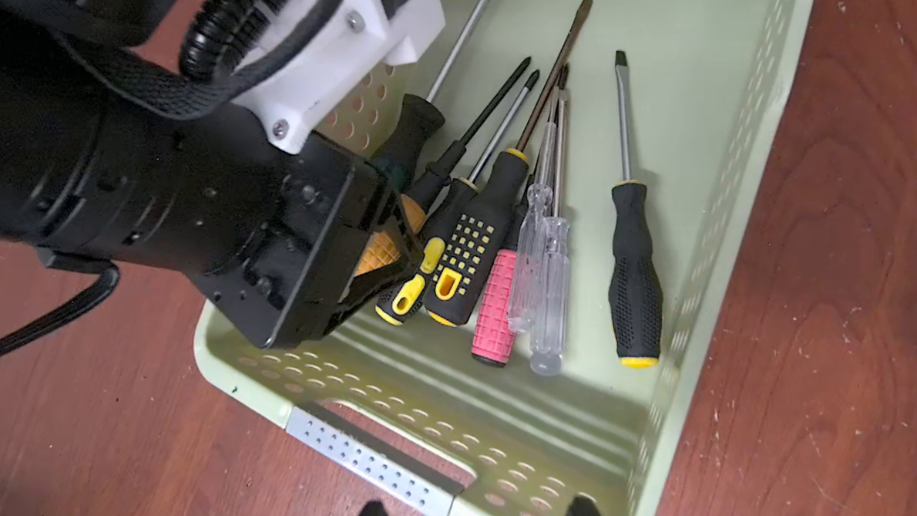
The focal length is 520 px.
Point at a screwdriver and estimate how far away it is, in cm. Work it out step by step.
Location: (394, 306)
Opposite edges: (387, 320), (537, 71)
Size in the image = √((537 - 387)² + (320 - 71)²) = 291 px
Real size ≈ 15.5 cm
Depth = focal length × real size / size in the image = 520 × 15.5 / 291 = 27.7 cm
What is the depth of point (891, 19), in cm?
25.0
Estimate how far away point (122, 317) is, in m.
0.372
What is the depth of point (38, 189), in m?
0.118
